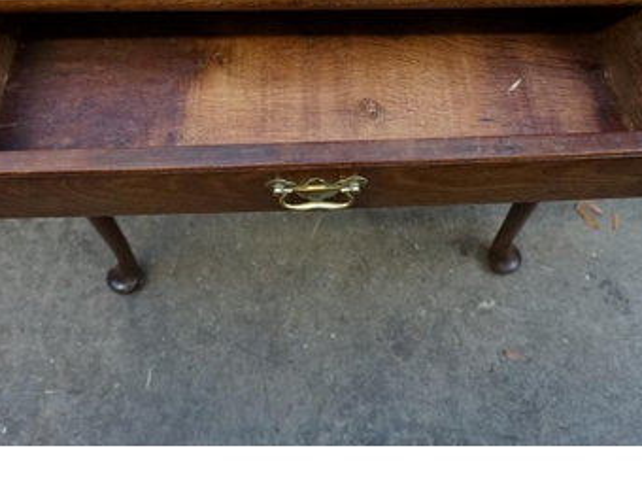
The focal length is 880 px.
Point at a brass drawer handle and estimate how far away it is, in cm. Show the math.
Pixel: (318, 193)
Opposite edges: (265, 186), (367, 184)
Size in pixels = sqrt((367 - 265)^2 + (186 - 184)^2) = 102 px
True size ≈ 8.1 cm
Distance from the camera = focal length * true size / size in pixels = 880 * 8.1 / 102 = 69.9 cm
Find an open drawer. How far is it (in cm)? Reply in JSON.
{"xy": [299, 112], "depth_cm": 79.7}
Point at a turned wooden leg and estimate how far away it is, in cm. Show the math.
Pixel: (123, 256)
Opposite edges: (104, 218), (131, 292)
Size in pixels = sqrt((131 - 104)^2 + (292 - 218)^2) = 79 px
True size ≈ 8.9 cm
Distance from the camera = focal length * true size / size in pixels = 880 * 8.9 / 79 = 99.1 cm
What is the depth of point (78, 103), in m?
0.80
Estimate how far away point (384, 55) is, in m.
0.83
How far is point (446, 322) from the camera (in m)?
1.02
